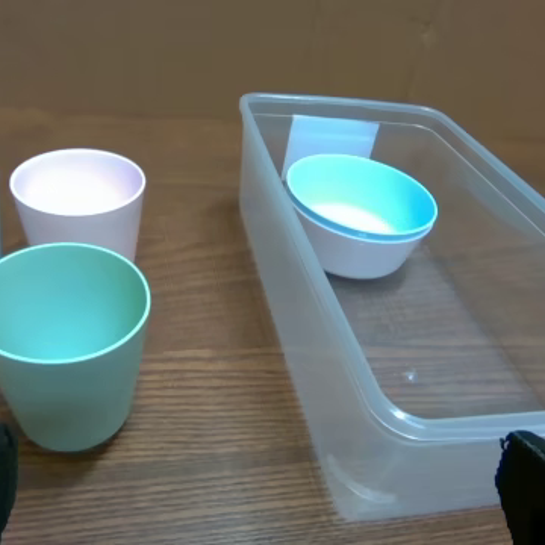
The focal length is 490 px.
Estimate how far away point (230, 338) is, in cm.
32.6
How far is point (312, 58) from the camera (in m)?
0.57
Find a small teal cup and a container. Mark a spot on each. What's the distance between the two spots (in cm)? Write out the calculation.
Small teal cup: pixel (56, 317), depth ≈ 26.3 cm
Container: pixel (510, 338), depth ≈ 35.0 cm
Gap in the image plane ≈ 28.9 cm
Depth gap = 35.0 − 26.3 = 8.7 cm
Straight-line distance = √(gap in the image plane² + depth gap²) = √(28.9² + 8.7²) = 30.2 cm
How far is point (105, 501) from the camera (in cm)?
23.2
